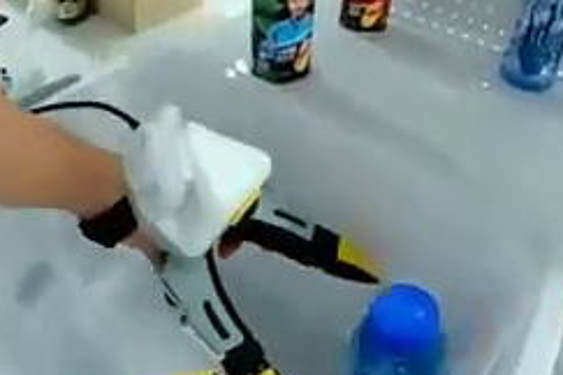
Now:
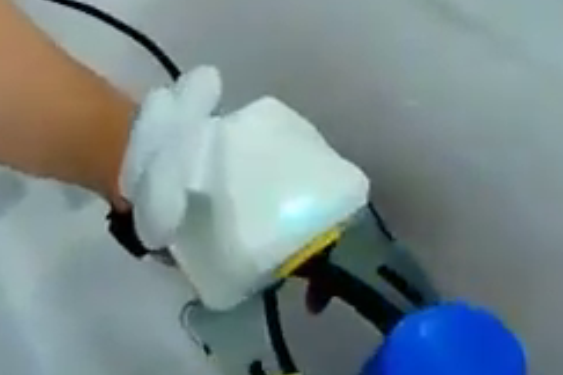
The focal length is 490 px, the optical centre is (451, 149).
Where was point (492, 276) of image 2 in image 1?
[403, 273]
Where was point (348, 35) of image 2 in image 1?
[294, 141]
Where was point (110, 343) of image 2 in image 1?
out of view
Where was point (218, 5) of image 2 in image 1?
hidden
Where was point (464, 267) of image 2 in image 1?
[386, 271]
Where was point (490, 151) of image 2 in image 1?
[390, 201]
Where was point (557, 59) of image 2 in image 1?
[425, 126]
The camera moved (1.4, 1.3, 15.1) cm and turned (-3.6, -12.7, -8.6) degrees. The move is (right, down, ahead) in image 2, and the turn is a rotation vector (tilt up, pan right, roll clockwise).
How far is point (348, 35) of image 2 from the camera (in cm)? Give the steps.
In image 1: (294, 141)
Lens distortion: too large to triangulate
Estimated depth ≈ 22.3 cm
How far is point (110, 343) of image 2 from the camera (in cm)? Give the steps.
In image 1: out of view, so can't triangulate
Estimated depth ≈ 26.4 cm
